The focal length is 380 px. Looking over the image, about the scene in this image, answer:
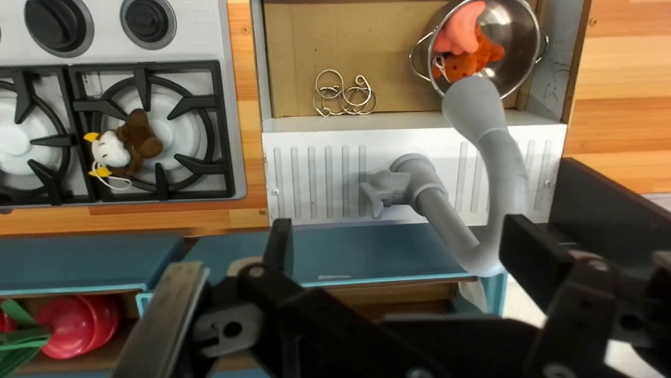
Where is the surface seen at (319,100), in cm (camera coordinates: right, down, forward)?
(-1.8, -11.0, 47.8)

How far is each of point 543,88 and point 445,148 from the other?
14.3 centimetres

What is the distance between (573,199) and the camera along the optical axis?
39.9 centimetres

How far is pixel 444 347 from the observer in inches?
3.34

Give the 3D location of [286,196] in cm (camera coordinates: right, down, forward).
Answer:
(-5.3, 0.9, 42.3)

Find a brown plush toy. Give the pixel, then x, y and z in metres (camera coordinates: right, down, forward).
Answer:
(134, 142), at (-0.179, -0.042, 0.346)

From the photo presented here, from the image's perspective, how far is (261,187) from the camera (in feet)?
1.373

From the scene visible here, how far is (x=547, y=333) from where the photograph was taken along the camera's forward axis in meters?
0.079

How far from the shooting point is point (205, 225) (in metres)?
0.426

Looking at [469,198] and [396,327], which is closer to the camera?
[396,327]

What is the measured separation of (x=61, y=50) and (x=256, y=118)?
0.586 ft

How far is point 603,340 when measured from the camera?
7.9 cm

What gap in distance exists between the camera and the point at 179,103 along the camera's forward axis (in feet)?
1.164

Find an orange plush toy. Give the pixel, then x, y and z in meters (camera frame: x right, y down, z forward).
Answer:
(485, 53), at (0.165, -0.148, 0.419)

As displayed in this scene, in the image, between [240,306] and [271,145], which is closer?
[240,306]

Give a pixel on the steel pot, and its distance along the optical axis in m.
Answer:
(516, 53), 0.424 m

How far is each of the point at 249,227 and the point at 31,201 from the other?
0.219m

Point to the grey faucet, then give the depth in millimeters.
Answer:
(474, 111), 244 millimeters

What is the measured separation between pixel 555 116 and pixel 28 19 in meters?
0.518

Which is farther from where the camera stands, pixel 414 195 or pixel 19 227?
pixel 19 227

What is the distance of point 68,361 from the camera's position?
1.104 ft
